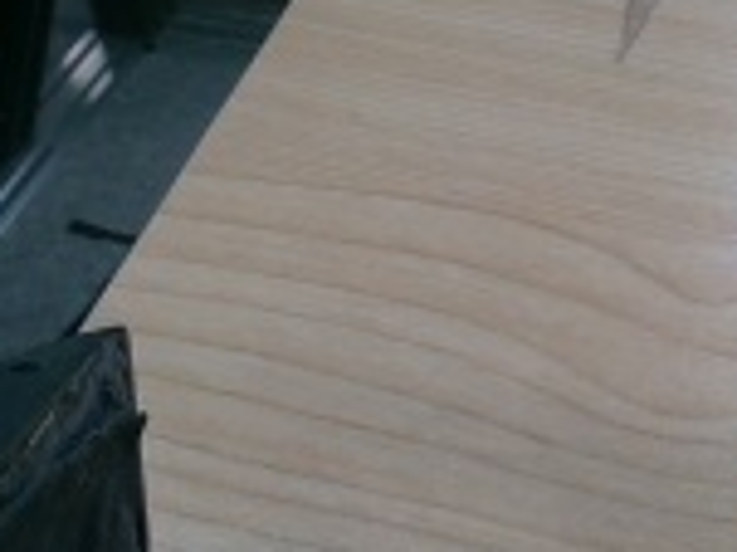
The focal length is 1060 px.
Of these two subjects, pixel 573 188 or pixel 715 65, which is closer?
pixel 573 188

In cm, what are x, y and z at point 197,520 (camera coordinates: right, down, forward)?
(-2.2, 3.2, 13.9)

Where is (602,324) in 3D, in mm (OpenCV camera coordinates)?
(37, 8, 165)

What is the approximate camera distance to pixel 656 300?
6.62 inches

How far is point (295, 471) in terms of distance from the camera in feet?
0.475

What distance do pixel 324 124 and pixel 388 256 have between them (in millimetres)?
38

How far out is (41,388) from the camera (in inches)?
3.45

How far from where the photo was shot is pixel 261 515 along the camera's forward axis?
139 mm

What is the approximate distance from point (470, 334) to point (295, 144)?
0.056m

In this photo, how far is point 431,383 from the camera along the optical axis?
0.156 meters

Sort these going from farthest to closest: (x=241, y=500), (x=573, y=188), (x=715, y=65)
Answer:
(x=715, y=65), (x=573, y=188), (x=241, y=500)

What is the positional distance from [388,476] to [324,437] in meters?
0.011

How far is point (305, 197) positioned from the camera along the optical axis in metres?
0.188

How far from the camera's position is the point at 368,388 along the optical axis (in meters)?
0.155

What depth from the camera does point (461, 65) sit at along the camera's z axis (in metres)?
0.217

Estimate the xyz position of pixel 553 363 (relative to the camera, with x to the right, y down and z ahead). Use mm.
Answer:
(28, 13, 158)

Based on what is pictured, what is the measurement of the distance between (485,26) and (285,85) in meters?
0.047

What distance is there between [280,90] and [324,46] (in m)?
0.018

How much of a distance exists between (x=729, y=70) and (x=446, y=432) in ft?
0.367

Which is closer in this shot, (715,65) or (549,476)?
(549,476)

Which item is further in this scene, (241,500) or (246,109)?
(246,109)

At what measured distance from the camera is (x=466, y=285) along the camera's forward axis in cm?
17.1

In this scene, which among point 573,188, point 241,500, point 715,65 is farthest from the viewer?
point 715,65
